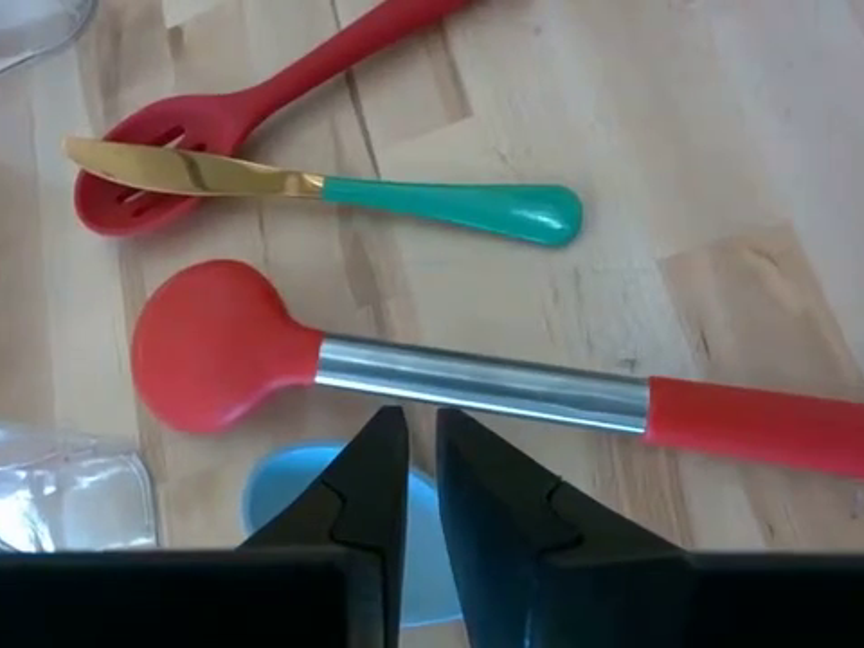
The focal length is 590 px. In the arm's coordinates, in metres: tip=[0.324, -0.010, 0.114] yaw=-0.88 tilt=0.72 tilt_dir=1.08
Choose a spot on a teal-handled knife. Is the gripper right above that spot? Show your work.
Teal-handled knife: at (324, 186)
Spot straight below the gripper: (491, 470)
Gap right in the picture: about -0.055 m
Gap up in the picture: about 0.111 m
Picture right, in the arm's axes = (cos(yaw), sin(yaw)) = (cos(-0.88), sin(-0.88)) = (0.637, -0.771)
Picture up, in the arm's axes = (-sin(yaw), cos(yaw)) = (0.771, 0.637)
Move = gap right * picture right + gap up * picture up = -0.055 * (0.637, -0.771) + 0.111 * (0.771, 0.637) = (0.051, 0.113) m
Target = tip + move = (0.324, -0.010) + (0.051, 0.113) = (0.375, 0.103) m
Length of the move = sqrt(0.051^2 + 0.113^2) = 0.124 m
Lined up (within 0.02 m)? 0.124 >= 0.02, so no
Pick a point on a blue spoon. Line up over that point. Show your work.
Blue spoon: at (272, 483)
Spot straight below the gripper: (491, 470)
Gap right in the picture: about -0.076 m
Gap up in the picture: about -0.004 m
Picture right, in the arm's axes = (cos(yaw), sin(yaw)) = (cos(-0.88), sin(-0.88)) = (0.637, -0.771)
Picture up, in the arm's axes = (-sin(yaw), cos(yaw)) = (0.771, 0.637)
Move = gap right * picture right + gap up * picture up = -0.076 * (0.637, -0.771) + (-0.004) * (0.771, 0.637) = (-0.051, 0.056) m
Target = tip + move = (0.324, -0.010) + (-0.051, 0.056) = (0.273, 0.046) m
Length of the move = sqrt((-0.051)^2 + 0.056^2) = 0.076 m
Lined up before the move (within 0.02 m)? 0.076 >= 0.02, so no
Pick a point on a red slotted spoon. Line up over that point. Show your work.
Red slotted spoon: at (236, 125)
Spot straight below the gripper: (491, 470)
Gap right in the picture: about -0.095 m
Gap up in the picture: about 0.146 m
Picture right, in the arm's axes = (cos(yaw), sin(yaw)) = (cos(-0.88), sin(-0.88)) = (0.637, -0.771)
Picture up, in the arm's axes = (-sin(yaw), cos(yaw)) = (0.771, 0.637)
Move = gap right * picture right + gap up * picture up = -0.095 * (0.637, -0.771) + 0.146 * (0.771, 0.637) = (0.052, 0.166) m
Target = tip + move = (0.324, -0.010) + (0.052, 0.166) = (0.376, 0.156) m
Length of the move = sqrt(0.052^2 + 0.166^2) = 0.174 m
Lined up before the move (within 0.02 m)? 0.174 >= 0.02, so no
